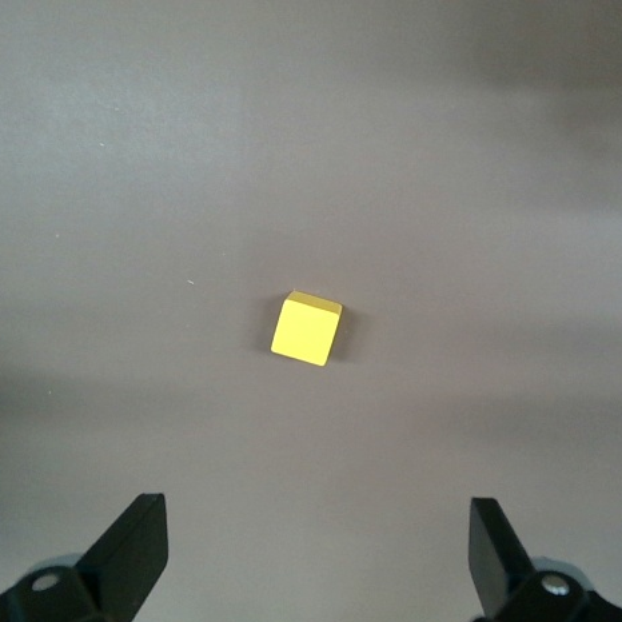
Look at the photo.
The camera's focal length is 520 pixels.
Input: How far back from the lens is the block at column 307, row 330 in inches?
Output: 17.6 inches
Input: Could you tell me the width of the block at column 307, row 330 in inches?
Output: 2.0 inches
